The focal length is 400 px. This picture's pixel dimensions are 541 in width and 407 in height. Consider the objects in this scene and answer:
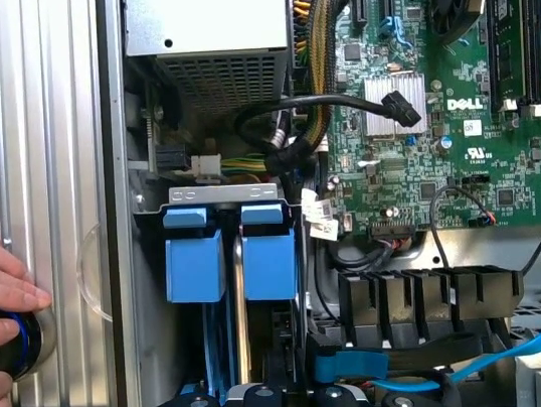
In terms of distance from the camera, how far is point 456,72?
0.305 m

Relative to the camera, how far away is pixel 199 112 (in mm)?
236

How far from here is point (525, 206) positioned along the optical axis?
12.02 inches

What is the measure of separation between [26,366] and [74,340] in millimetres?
39

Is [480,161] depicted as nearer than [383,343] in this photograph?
No

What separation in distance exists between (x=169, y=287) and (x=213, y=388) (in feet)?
0.204

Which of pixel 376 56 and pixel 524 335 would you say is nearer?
pixel 524 335

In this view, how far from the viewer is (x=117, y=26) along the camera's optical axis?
15.1cm

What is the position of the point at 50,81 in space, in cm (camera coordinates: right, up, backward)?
(-18.4, 10.2, -32.6)

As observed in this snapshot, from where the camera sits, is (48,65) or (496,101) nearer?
(496,101)

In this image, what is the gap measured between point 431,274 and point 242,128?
145 millimetres

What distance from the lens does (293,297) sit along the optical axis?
0.163 meters

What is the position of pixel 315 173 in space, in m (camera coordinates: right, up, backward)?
(0.028, 0.019, -0.253)

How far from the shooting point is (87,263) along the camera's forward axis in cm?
32.4

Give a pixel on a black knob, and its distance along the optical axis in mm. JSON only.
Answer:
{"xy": [6, 357], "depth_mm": 275}

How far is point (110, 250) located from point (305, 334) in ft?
0.287

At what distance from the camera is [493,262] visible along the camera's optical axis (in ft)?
1.046

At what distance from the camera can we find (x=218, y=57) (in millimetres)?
160
